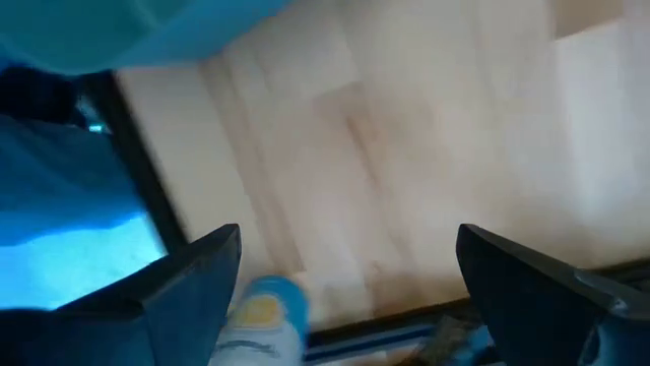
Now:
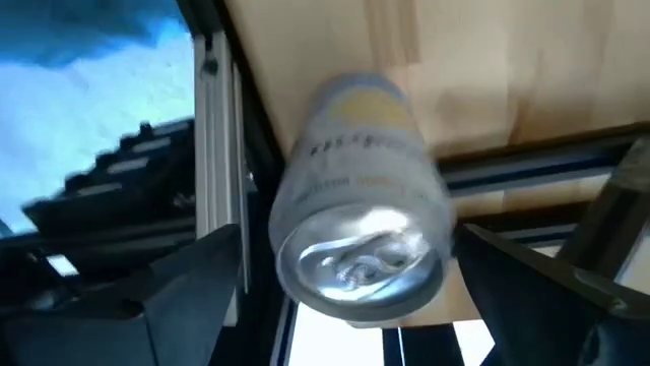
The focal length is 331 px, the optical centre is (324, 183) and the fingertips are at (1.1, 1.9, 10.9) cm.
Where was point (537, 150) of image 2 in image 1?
[389, 323]
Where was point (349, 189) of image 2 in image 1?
out of view
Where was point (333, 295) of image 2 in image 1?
out of view
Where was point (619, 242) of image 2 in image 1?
out of view
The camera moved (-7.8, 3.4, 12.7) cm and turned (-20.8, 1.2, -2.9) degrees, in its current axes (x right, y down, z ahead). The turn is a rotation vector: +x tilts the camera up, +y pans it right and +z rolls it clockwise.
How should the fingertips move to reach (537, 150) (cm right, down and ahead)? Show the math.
Match in image 1: (389, 323)
Lens distortion: small
With the camera's turn undone = (389, 323) rotated by (20.8, -1.2, 2.9) degrees = (373, 198)
Disparity in x = 373 − 537 = -164 px
Pixels from centre = 373 − 324 = 49 px
Depth = (focal length × move right − pixels from centre × move ahead) ÷ disparity = (331 × (-7.8) − 49 × 12.7) ÷ (-164) = (-2581.8 − 622.3) ÷ (-164) = -3204.1 ÷ (-164) = 19.5 cm
Right of the camera ≈ 12.7 cm
Down from the camera ≈ -1.9 cm
Offset = (right, down, depth) − fingertips = (12.7, -1.9, 19.5) − (1.1, 1.9, 10.9) = (11.6, -3.8, 8.6) cm
Between the fingers? no
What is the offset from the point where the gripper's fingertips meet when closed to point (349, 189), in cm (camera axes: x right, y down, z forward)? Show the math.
Match in image 1: out of view, so can't triangulate
Estimated depth ≈ 10.8 cm
Right of the camera = (x − centre x) × depth ÷ focal length = (349 − 324) × 10.8 ÷ 331 = 0.8 cm
Down from the camera = (y − centre y) × depth ÷ focal length = (189 − 183) × 10.8 ÷ 331 = 0.2 cm
Offset = (right, down, depth) − fingertips = (0.8, 0.2, 10.8) − (1.1, 1.9, 10.9) = (-0.3, -1.7, -0.1) cm
Between the fingers? maybe
